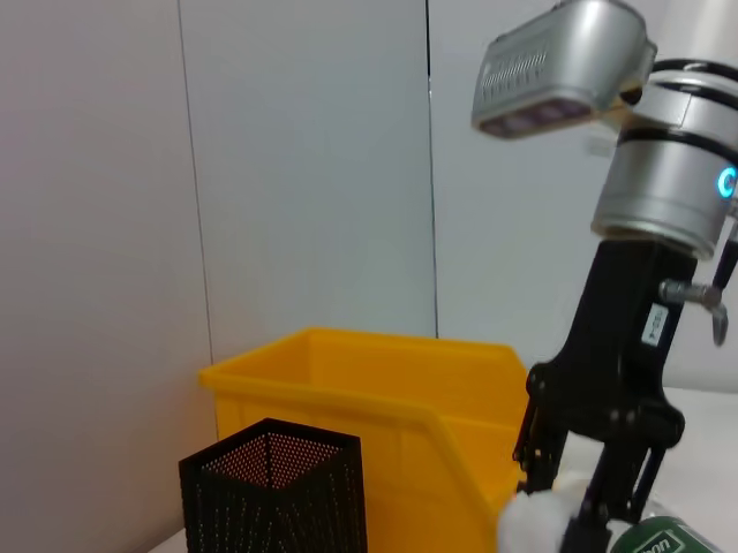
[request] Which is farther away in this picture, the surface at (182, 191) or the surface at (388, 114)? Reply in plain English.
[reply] I'd go with the surface at (388, 114).
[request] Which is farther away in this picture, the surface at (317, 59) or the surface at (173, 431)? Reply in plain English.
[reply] I'd go with the surface at (317, 59).
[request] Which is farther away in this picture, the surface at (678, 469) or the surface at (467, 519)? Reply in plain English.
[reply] I'd go with the surface at (678, 469).
